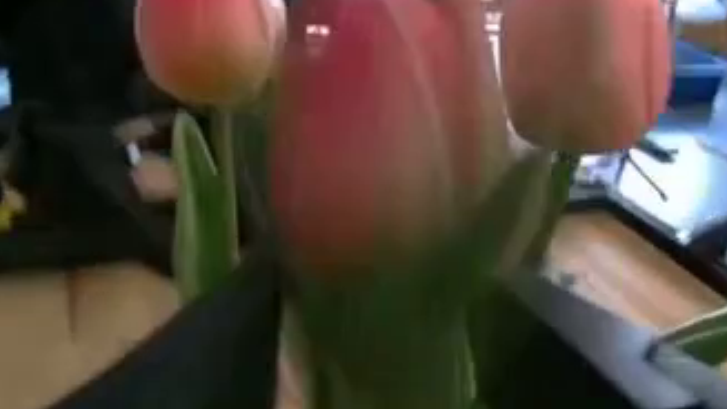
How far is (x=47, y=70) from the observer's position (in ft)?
1.053

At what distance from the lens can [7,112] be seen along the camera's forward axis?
11.12 inches

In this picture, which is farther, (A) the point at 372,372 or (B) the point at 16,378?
(B) the point at 16,378

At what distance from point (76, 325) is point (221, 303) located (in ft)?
1.530

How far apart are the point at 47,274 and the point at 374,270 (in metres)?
0.511

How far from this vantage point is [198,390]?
65 millimetres

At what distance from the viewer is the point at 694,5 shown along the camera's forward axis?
4.684m

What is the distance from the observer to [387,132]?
10.0 cm

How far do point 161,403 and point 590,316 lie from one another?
49 millimetres

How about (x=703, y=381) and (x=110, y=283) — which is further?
(x=110, y=283)

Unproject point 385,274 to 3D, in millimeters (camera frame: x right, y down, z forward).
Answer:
(3, 10, 105)

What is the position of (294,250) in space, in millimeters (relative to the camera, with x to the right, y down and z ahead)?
(-10, 7, 106)

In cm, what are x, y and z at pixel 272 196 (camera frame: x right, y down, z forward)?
(-1.4, -0.1, 10.7)

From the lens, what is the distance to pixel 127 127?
0.317 m

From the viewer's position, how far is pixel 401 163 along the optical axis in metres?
0.101

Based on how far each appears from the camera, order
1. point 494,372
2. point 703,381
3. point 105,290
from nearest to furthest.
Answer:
point 703,381, point 494,372, point 105,290

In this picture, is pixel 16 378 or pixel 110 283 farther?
pixel 110 283

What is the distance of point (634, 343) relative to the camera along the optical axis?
77mm

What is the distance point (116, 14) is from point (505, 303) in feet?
0.912

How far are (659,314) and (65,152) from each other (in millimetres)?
523

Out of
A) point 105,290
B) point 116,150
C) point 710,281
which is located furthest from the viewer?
point 710,281

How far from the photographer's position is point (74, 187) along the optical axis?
11.65 inches
